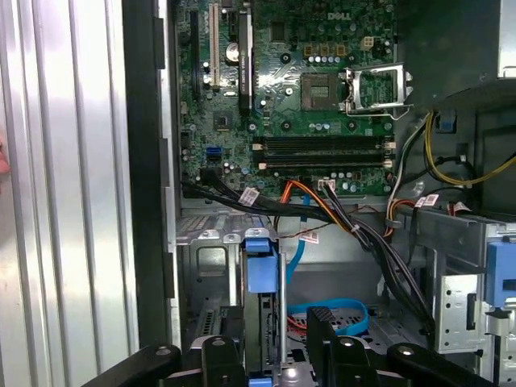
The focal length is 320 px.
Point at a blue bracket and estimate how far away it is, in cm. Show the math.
Pixel: (501, 280)
Opposite edges: (500, 242), (500, 307)
Apparent span = 307 − 242 = 65 px
Real span ≈ 4.8 cm
Depth = focal length × real span / apparent span = 320 × 4.8 / 65 = 23.6 cm
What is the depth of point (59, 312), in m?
0.39
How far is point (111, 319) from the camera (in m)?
0.39
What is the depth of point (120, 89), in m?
0.37
